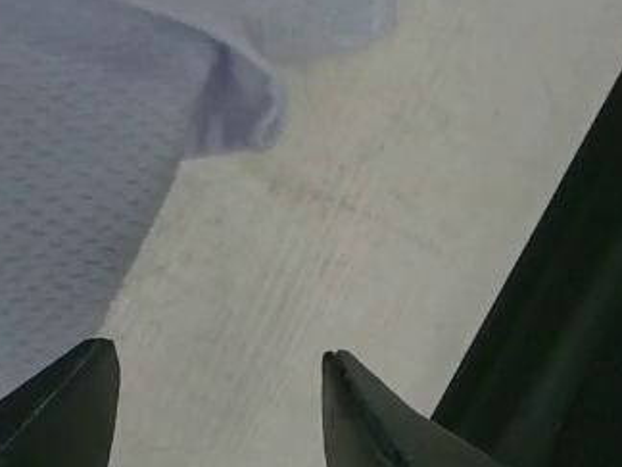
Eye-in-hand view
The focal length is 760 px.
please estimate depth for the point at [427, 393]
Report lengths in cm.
29.3 cm.
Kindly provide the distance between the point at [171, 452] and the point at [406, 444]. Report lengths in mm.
169 mm.
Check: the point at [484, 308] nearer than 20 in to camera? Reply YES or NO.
YES.
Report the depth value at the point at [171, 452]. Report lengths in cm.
24.7 cm.
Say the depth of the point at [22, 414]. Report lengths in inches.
3.9 in.
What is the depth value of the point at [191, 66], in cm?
18.6 cm.
